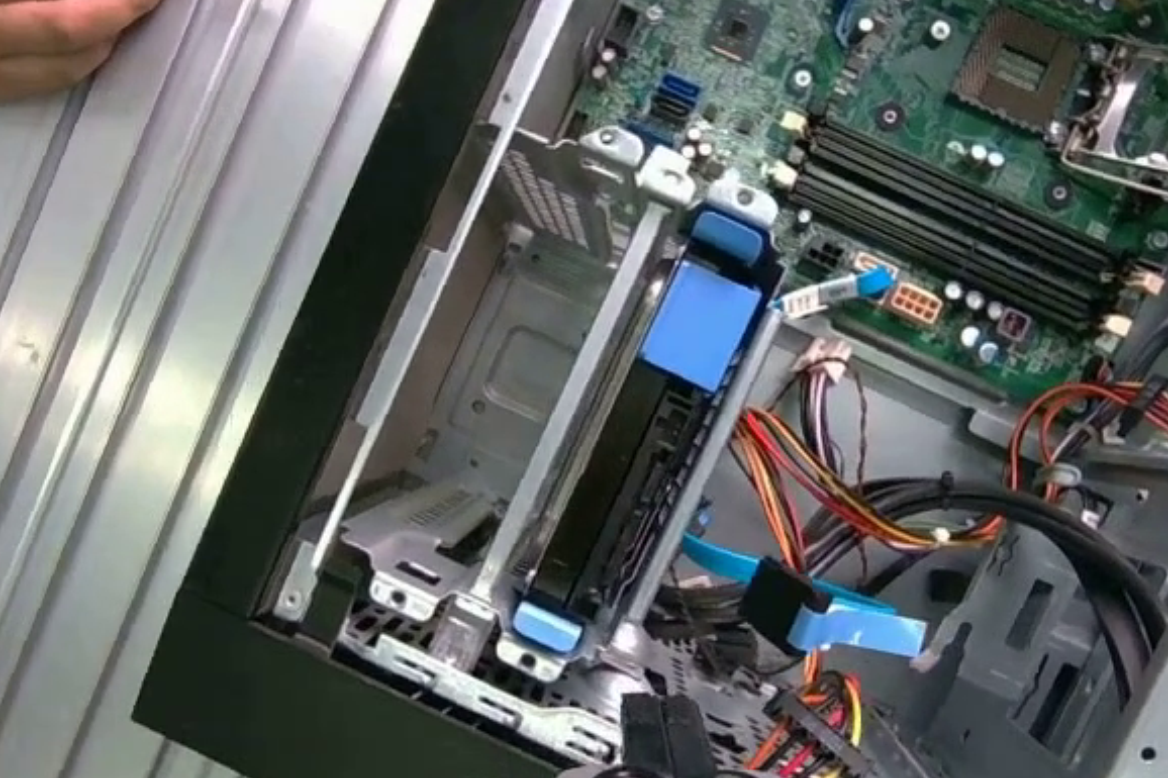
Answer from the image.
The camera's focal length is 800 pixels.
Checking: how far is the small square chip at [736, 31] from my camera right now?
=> About 32 cm.
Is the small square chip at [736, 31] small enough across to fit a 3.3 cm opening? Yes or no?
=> Yes.
